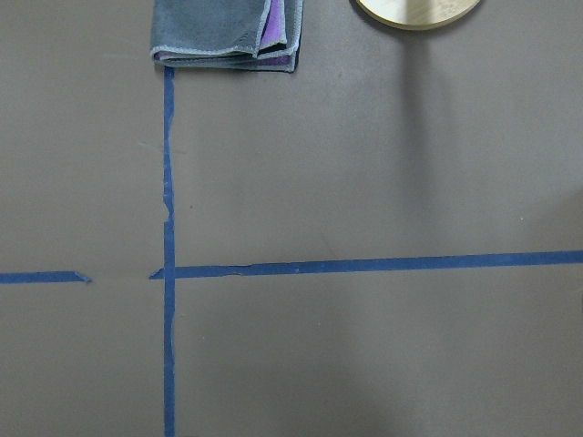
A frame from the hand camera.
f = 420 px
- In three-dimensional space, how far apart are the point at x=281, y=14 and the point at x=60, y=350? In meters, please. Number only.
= 0.357
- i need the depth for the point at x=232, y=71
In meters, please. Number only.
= 0.382
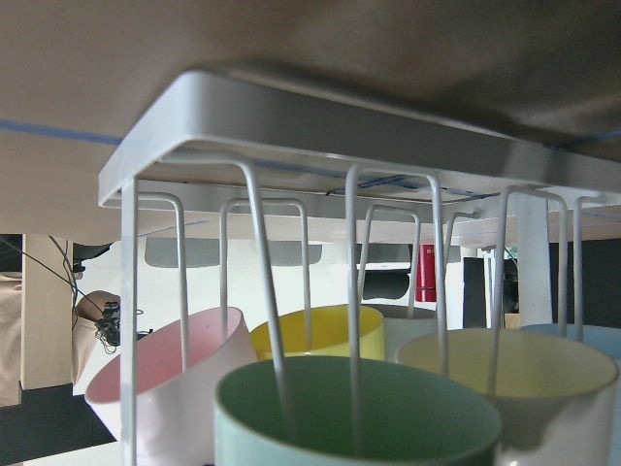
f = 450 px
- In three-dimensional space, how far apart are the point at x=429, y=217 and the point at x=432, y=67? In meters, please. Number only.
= 0.222
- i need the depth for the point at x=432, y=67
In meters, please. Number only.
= 0.099
